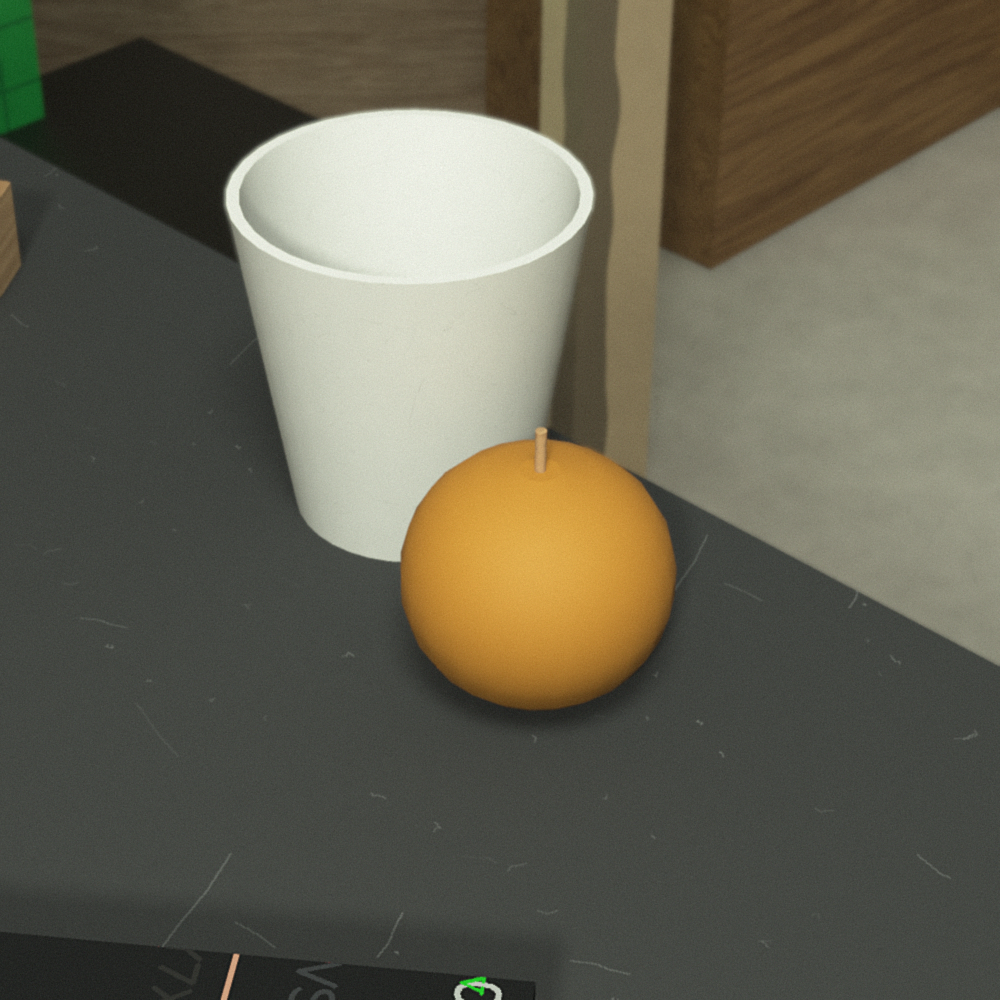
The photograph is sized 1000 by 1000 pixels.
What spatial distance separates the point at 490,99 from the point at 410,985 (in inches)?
87.97

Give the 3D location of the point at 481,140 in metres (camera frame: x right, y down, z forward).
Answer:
(-0.005, -0.088, 0.568)

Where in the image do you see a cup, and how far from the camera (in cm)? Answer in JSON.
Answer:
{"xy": [405, 344], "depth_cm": 51.4}

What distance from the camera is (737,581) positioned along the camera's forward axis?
0.557 meters

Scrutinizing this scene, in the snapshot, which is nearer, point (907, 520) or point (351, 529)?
point (351, 529)

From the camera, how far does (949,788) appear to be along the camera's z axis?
49.9 cm

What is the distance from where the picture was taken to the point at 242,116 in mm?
2109

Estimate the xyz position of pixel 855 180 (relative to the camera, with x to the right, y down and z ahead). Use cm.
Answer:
(39.9, -35.9, 259.5)

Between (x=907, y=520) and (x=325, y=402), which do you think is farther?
(x=907, y=520)

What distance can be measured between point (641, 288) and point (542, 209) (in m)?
1.385

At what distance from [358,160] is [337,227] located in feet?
0.058

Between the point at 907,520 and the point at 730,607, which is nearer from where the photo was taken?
the point at 730,607

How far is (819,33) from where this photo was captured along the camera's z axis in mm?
2416

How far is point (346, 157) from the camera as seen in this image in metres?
0.570

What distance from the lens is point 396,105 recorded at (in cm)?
273.8

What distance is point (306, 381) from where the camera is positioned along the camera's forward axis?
53.2 cm

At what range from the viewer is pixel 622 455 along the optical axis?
6.645 feet

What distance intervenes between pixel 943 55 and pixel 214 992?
235.9 centimetres
